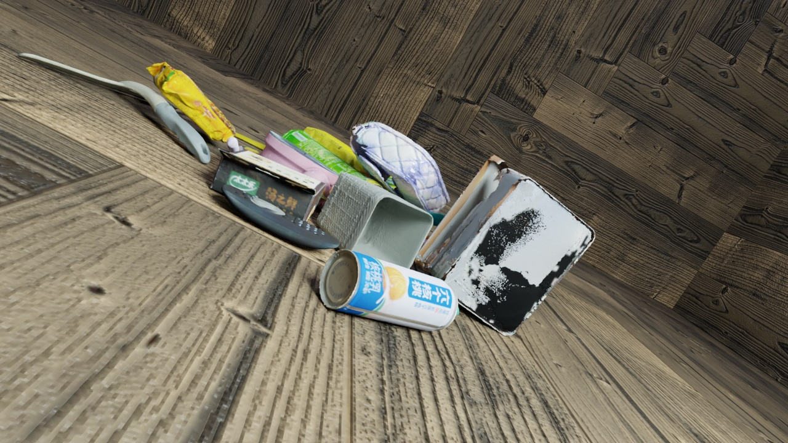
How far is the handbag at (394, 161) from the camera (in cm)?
90.6
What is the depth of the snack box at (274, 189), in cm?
66.4
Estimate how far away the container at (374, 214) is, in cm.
69.9
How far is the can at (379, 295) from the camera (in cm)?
52.5
